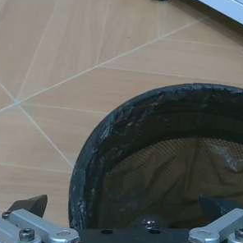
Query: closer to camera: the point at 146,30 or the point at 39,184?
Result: point at 39,184
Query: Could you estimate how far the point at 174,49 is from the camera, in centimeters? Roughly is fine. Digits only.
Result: 78
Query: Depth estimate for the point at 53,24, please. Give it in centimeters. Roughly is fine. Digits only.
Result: 80
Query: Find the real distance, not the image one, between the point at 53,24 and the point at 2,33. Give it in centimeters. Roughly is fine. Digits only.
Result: 12
